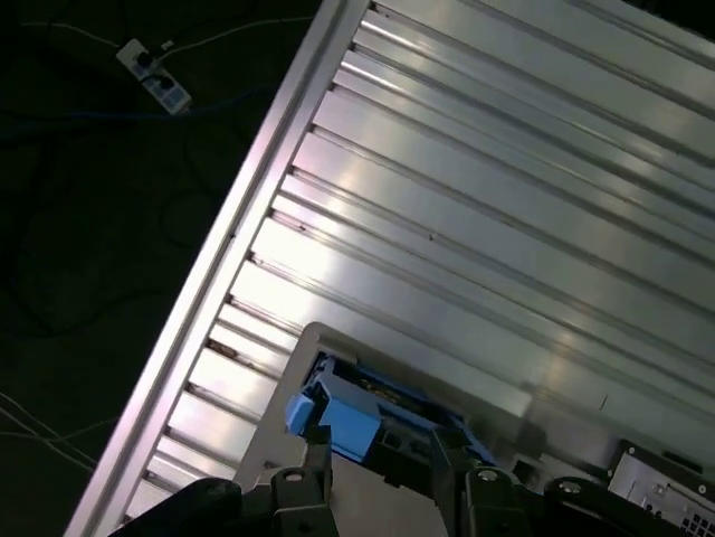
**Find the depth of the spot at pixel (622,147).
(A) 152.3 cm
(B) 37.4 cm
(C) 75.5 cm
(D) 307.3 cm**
(B) 37.4 cm

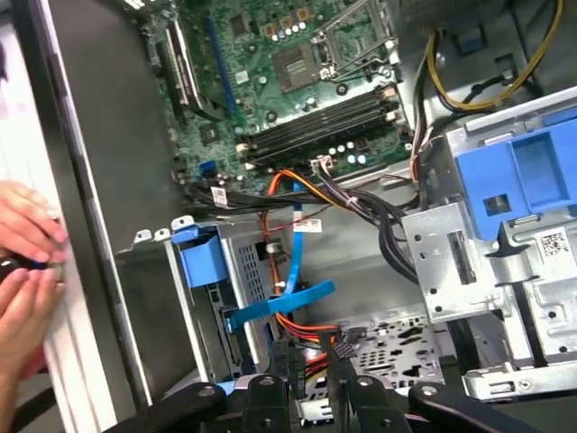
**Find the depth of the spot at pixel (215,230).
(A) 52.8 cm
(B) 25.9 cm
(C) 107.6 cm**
(B) 25.9 cm

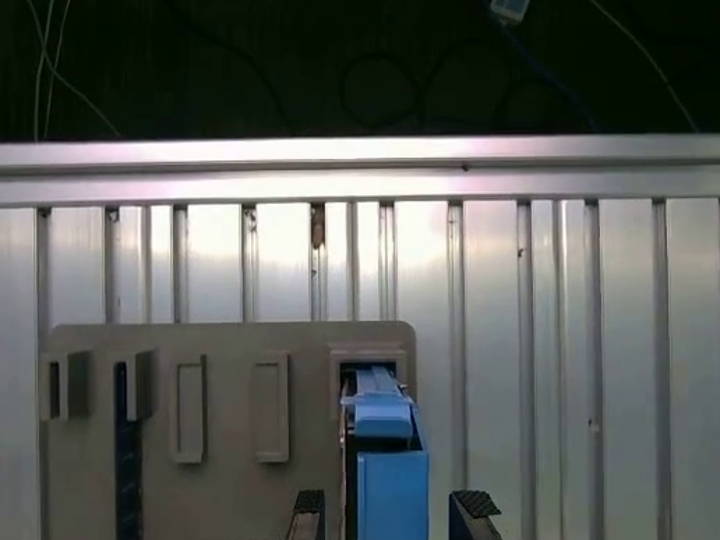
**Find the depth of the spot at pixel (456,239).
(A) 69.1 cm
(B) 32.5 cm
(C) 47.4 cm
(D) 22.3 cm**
(B) 32.5 cm

